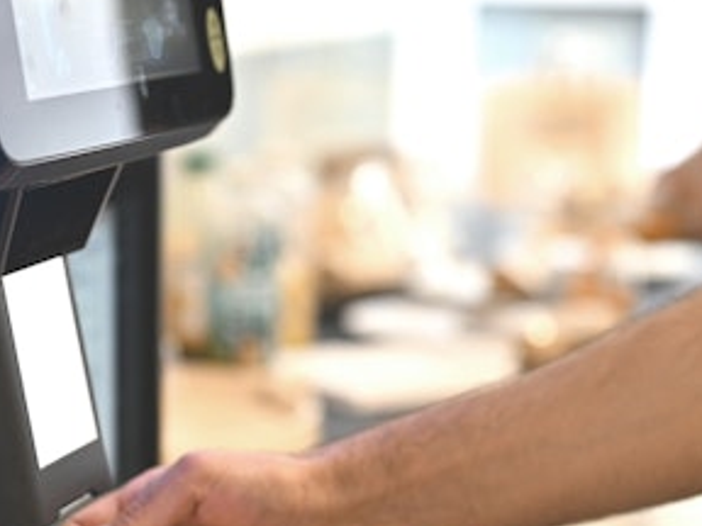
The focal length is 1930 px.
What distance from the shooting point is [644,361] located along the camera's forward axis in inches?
41.7

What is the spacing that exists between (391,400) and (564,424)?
3.15 feet

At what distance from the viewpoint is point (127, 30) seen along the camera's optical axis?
0.80 m

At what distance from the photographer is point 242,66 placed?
94.6 inches

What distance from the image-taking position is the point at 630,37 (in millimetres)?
3470

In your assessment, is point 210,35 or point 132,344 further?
point 132,344

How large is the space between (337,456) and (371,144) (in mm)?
1837

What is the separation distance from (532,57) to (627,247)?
69cm

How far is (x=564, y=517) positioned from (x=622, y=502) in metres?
0.03

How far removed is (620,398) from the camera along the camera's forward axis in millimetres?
1056

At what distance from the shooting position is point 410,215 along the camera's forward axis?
9.22ft

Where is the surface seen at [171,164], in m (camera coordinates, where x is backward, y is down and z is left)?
(-2.10, -0.11, 0.20)

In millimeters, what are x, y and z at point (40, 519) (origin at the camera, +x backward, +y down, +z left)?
(-805, 108, 131)

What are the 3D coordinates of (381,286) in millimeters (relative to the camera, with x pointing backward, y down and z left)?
(-2618, 31, -41)

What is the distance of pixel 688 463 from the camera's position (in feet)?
3.43

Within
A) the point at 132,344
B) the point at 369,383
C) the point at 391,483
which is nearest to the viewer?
the point at 391,483

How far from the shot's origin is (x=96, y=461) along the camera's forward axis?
0.87 meters

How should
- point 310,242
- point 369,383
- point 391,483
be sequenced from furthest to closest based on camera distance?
point 310,242, point 369,383, point 391,483

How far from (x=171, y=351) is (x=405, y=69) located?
3.98 ft

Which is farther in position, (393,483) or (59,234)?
(393,483)

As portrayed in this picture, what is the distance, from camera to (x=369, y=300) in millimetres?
2580

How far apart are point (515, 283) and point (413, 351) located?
33 centimetres

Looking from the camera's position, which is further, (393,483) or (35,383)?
(393,483)
